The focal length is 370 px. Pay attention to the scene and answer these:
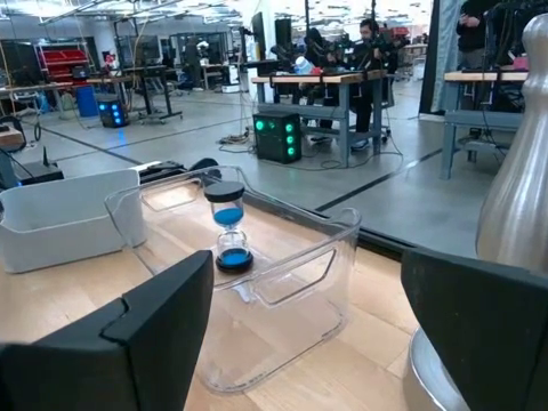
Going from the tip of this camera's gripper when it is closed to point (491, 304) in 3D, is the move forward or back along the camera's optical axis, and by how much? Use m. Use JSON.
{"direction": "back", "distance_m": 0.040}

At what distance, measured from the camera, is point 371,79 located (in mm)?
3398

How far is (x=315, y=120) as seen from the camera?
144.78 inches

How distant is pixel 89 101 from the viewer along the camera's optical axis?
476.3 cm

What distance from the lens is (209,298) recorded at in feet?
0.337

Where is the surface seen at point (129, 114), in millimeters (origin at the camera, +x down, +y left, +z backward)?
(-1278, 2032, -5215)

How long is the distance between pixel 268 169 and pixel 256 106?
2.382 ft

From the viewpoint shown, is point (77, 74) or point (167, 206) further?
point (77, 74)

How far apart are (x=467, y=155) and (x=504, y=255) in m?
3.730

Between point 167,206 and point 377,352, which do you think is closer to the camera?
point 377,352

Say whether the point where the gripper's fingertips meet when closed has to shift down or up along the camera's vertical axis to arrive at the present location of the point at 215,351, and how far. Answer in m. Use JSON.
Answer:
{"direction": "down", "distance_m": 0.112}

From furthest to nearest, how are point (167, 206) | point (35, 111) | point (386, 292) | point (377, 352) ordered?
point (35, 111), point (167, 206), point (386, 292), point (377, 352)

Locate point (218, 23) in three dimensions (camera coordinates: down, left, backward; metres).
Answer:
(-2.384, 0.725, -4.830)

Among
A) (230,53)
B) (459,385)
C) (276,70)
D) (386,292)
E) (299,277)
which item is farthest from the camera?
(230,53)

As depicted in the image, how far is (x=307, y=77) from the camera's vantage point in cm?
335.4

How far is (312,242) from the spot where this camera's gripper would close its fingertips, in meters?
0.393

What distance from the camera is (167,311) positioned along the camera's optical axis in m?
0.074

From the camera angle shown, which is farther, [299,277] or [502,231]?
[299,277]

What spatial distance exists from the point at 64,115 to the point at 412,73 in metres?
4.897

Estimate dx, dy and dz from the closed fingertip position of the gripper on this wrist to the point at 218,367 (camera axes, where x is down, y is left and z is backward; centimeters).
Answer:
(11.8, 5.8, -20.4)

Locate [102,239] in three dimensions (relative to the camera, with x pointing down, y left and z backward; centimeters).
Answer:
(4.7, 24.1, -52.1)

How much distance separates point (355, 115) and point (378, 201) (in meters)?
1.292

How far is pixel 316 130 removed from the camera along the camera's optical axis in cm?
353.6

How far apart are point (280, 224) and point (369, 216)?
6.554ft

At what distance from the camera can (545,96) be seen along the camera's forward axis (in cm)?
17.3

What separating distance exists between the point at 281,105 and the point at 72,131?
2.840 metres

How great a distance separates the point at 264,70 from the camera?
354.2 cm
